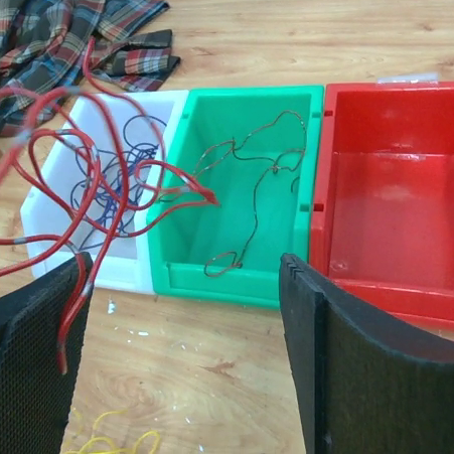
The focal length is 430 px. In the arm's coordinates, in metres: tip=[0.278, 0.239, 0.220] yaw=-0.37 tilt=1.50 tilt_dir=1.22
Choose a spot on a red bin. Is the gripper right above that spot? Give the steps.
Red bin: at (406, 292)
Where the gripper would land: (269, 402)
Gap right in the picture ~ 0.101 m
Gap up in the picture ~ 0.052 m
Picture right, in the arm's axes = (cos(yaw), sin(yaw)) = (cos(-0.37), sin(-0.37)) = (0.932, -0.362)
Picture up, in the arm's axes = (-sin(yaw), cos(yaw)) = (0.362, 0.932)
Move = gap right * picture right + gap up * picture up = 0.101 * (0.932, -0.362) + 0.052 * (0.362, 0.932) = (0.113, 0.012) m
New position = tip + move = (0.278, 0.239) + (0.113, 0.012) = (0.391, 0.251) m
Distance to move = sqrt(0.113**2 + 0.012**2) = 0.114 m
Lined up (within 0.02 m)? 0.114 >= 0.02, so no
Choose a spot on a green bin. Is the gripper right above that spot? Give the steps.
Green bin: at (241, 277)
Where the gripper would land: (269, 402)
Gap right in the picture ~ -0.008 m
Gap up in the picture ~ 0.077 m
Picture right, in the arm's axes = (cos(yaw), sin(yaw)) = (cos(-0.37), sin(-0.37)) = (0.932, -0.362)
Picture up, in the arm's axes = (-sin(yaw), cos(yaw)) = (0.362, 0.932)
Move = gap right * picture right + gap up * picture up = -0.008 * (0.932, -0.362) + 0.077 * (0.362, 0.932) = (0.020, 0.075) m
New position = tip + move = (0.278, 0.239) + (0.020, 0.075) = (0.298, 0.314) m
Distance to move = sqrt(0.020**2 + 0.075**2) = 0.078 m
Lined up (within 0.02 m)? 0.078 >= 0.02, so no
